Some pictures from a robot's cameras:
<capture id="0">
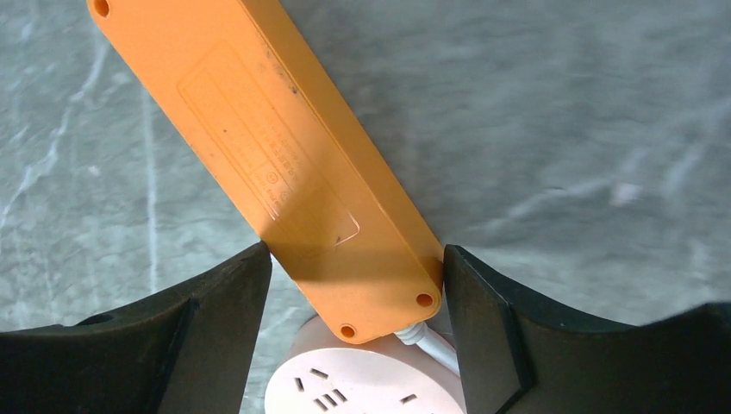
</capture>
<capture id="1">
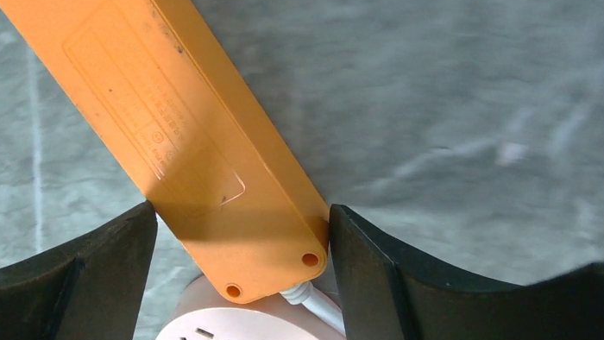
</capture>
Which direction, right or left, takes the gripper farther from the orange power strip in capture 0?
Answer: right
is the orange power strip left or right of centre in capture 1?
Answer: left
